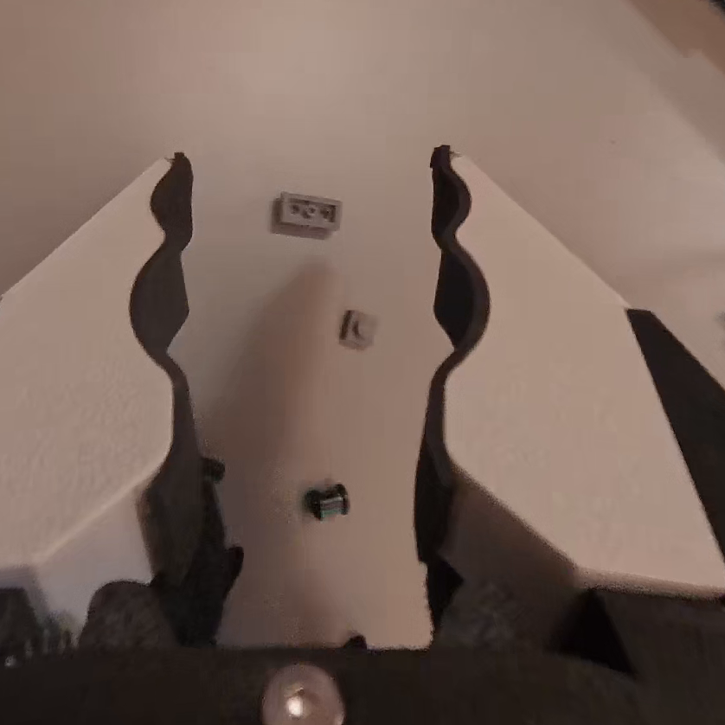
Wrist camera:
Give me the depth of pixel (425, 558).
7.6 inches
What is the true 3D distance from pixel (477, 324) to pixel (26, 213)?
4.4 inches
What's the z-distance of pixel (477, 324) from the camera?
3.7 inches
